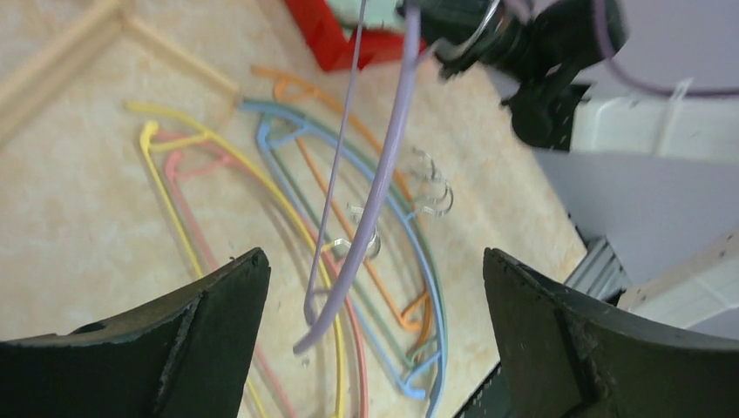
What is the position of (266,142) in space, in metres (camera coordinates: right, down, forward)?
(-0.128, -0.078, 0.440)

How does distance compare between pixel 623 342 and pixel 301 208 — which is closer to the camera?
pixel 623 342

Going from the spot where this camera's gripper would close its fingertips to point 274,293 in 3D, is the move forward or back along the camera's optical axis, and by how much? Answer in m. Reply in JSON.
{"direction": "forward", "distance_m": 0.247}

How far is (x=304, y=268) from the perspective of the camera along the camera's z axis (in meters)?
0.423

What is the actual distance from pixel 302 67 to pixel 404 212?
0.243m

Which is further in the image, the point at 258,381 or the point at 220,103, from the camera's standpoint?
the point at 220,103

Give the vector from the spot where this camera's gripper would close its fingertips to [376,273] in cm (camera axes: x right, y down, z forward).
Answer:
(0.1, 6.0, 31.9)

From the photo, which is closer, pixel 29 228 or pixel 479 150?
pixel 29 228

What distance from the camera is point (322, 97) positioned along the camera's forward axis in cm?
50.8

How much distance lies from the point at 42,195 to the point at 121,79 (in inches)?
5.46

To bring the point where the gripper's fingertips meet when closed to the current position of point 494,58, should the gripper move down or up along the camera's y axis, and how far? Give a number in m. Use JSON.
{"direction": "up", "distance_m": 0.166}

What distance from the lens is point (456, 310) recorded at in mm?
520

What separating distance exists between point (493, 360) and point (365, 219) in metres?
0.383

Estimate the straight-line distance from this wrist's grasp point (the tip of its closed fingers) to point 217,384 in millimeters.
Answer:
70

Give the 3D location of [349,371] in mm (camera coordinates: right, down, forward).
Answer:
(-29, 179, 414)

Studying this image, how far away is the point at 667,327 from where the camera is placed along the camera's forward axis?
76mm

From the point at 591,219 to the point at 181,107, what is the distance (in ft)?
2.575

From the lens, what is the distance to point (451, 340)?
1.642 ft

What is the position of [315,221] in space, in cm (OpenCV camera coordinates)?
(-7.2, 1.5, 44.8)

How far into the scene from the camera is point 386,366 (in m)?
0.438

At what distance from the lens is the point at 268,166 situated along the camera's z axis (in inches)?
17.31

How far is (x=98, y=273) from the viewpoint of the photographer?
0.322 m

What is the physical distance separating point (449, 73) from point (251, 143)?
0.235 meters

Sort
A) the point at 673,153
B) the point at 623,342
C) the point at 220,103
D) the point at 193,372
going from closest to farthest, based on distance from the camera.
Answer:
the point at 623,342 < the point at 193,372 < the point at 673,153 < the point at 220,103

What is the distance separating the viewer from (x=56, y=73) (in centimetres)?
32.8

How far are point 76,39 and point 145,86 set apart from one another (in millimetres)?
71

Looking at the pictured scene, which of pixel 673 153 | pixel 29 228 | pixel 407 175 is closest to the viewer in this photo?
pixel 29 228
